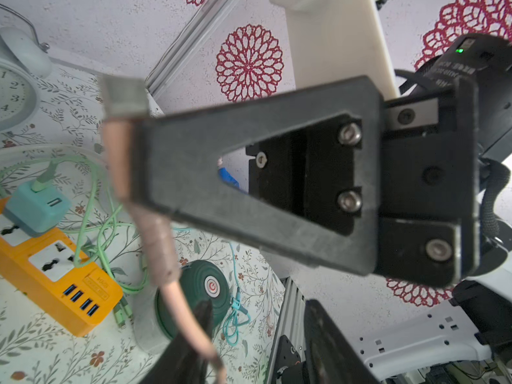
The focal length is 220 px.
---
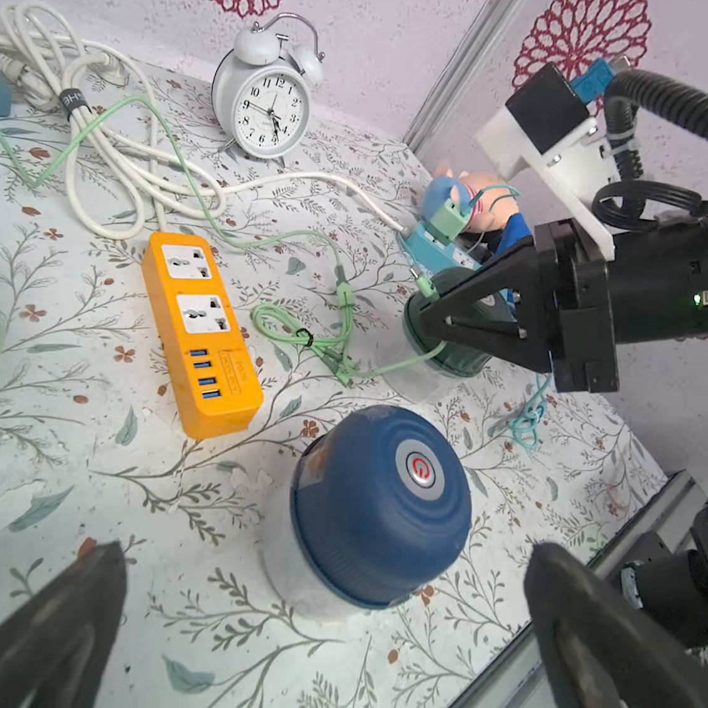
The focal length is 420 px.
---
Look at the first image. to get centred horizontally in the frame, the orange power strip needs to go right.
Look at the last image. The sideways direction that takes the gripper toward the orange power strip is left.
